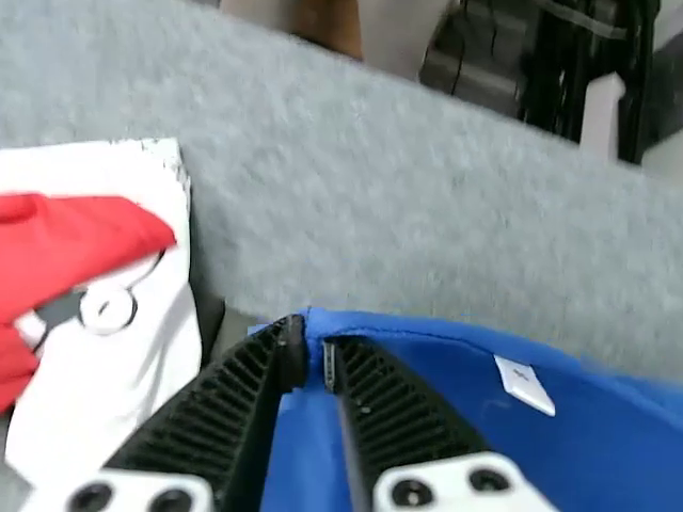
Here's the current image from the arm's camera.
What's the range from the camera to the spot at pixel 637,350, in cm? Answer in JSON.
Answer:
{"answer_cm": 34}
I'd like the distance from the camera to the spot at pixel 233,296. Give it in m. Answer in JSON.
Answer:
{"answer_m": 0.32}
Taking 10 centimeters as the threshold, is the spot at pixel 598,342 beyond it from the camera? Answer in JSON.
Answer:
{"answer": true}
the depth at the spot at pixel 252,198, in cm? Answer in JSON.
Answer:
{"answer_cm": 34}
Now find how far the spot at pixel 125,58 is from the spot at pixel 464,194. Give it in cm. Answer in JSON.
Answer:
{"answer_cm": 27}
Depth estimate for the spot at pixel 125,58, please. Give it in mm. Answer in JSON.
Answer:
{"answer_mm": 363}
